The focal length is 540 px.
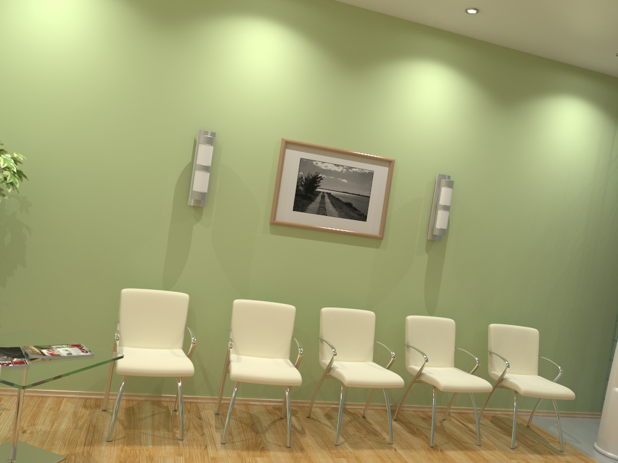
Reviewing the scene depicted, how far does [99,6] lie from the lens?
3850mm

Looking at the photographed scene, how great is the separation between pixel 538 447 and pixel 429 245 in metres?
1.86

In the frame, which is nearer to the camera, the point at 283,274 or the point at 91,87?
the point at 91,87

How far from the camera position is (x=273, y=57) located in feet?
13.9

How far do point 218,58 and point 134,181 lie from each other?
1141mm

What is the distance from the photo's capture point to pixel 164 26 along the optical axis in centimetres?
398

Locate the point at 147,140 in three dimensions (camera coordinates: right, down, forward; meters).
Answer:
(-1.21, -0.68, 4.00)

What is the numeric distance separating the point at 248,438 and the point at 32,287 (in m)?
1.88

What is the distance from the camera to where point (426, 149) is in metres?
4.66

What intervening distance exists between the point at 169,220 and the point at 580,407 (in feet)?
14.3

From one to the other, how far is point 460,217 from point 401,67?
142cm

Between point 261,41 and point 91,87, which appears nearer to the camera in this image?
point 91,87

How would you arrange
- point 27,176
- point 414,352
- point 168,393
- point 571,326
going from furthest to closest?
point 571,326
point 414,352
point 168,393
point 27,176

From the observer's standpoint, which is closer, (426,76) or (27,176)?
(27,176)

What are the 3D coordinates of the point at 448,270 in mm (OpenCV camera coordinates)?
(1252, 349, 4796)

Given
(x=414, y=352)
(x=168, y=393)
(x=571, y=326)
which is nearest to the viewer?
(x=168, y=393)

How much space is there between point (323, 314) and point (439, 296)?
1171 mm

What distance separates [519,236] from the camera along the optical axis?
4.98 m

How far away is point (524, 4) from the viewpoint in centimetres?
391

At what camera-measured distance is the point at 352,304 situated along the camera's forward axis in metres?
4.56

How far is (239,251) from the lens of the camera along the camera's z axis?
4.25 metres

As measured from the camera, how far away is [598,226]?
523cm

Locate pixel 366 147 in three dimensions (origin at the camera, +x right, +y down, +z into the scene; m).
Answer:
(0.48, -0.71, 4.50)
